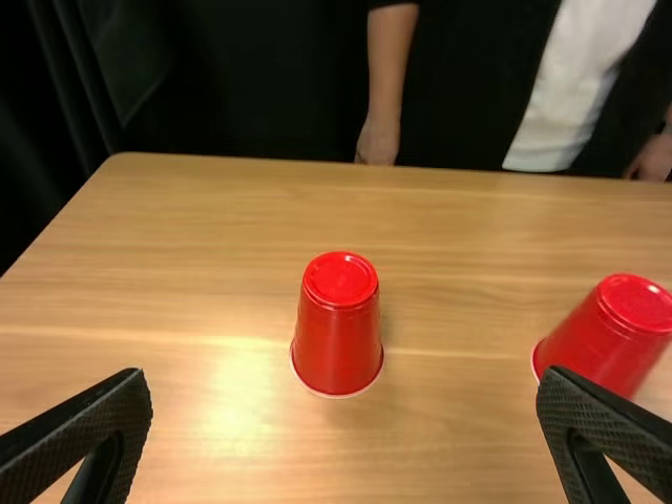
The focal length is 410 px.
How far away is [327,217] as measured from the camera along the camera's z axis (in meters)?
0.568

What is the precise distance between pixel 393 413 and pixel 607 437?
1.093ft

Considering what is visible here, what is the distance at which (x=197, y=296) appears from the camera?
1.511 feet

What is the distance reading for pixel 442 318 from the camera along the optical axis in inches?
17.78

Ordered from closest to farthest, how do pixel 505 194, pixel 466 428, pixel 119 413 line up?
pixel 119 413 → pixel 466 428 → pixel 505 194

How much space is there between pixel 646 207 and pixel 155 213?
718mm

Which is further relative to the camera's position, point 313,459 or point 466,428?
point 466,428

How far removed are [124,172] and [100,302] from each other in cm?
25.8

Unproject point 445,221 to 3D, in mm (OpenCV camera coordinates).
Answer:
(148, -41, 573)

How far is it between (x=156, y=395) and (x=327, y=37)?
1.780ft

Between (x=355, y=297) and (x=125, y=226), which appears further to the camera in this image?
(x=125, y=226)

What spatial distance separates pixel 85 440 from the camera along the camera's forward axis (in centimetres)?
6.3

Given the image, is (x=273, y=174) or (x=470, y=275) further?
(x=273, y=174)

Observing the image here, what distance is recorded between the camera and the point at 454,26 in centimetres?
57.9

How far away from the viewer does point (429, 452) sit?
1.145ft

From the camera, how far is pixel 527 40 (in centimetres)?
57.3

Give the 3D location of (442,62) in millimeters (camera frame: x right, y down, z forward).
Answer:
(155, -282, 614)

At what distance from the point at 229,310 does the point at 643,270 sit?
514 mm

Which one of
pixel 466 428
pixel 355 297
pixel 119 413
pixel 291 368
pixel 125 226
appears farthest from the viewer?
pixel 125 226

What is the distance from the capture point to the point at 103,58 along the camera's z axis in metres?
0.641

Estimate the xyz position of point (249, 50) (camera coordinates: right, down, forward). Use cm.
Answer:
(-14.4, -31.7, 64.9)

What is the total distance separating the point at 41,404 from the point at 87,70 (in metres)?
0.548

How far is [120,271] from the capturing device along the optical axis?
483 mm
